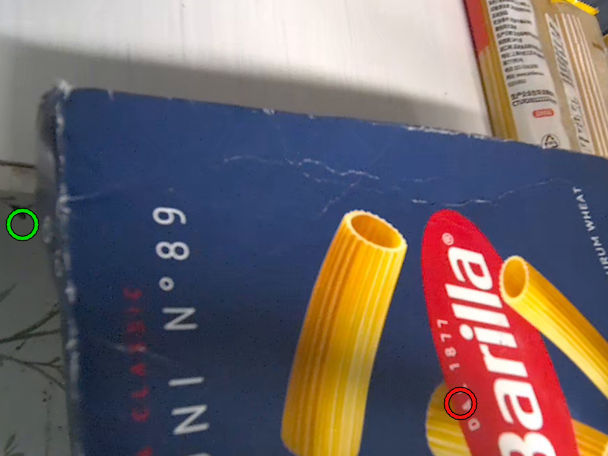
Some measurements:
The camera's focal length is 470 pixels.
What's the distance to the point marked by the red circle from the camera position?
11.2 centimetres.
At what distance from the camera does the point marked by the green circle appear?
18.9 centimetres.
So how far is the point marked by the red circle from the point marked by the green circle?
16.5 centimetres.
